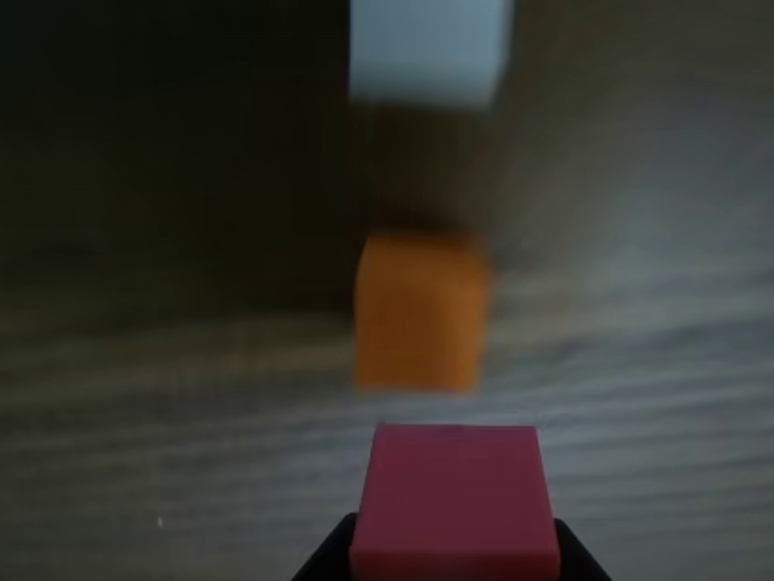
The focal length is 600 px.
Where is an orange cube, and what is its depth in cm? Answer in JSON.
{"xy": [424, 275], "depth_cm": 13.0}
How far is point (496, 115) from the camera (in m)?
0.136
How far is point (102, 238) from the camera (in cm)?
14.0
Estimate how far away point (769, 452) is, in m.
0.176
